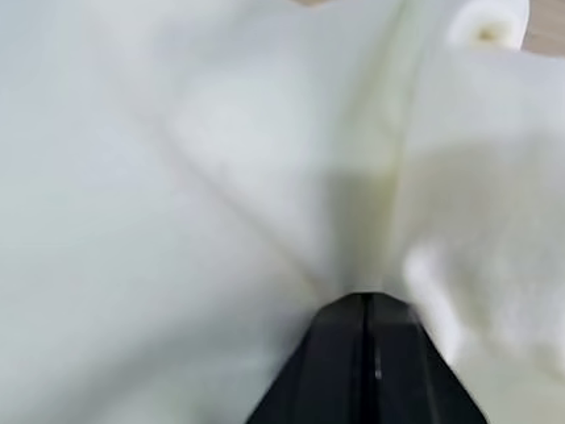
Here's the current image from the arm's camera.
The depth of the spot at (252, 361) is 3 inches.
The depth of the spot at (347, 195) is 4 inches.
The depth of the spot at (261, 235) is 4 inches.
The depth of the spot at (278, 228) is 4 inches.
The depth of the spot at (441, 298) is 3 inches.
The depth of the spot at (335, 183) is 4 inches.
